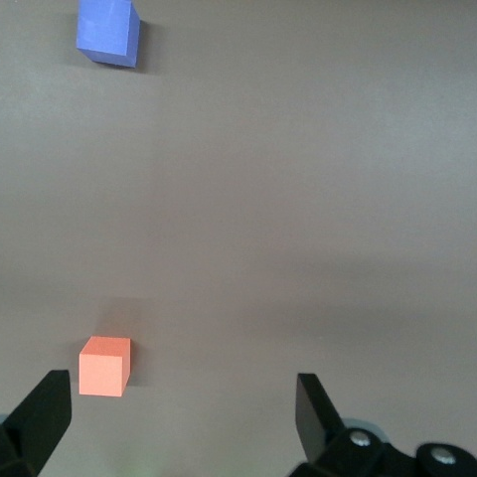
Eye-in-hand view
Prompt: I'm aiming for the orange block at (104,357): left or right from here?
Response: left

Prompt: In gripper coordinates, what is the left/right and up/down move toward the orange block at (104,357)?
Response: 13.6 cm left, then 14.7 cm down

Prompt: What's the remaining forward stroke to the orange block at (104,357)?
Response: 36.0 cm

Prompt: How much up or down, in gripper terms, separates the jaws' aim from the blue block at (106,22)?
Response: 27.9 cm up

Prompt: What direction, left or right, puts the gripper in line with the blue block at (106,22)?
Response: left

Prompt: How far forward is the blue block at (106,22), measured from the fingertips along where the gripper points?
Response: 31.7 cm

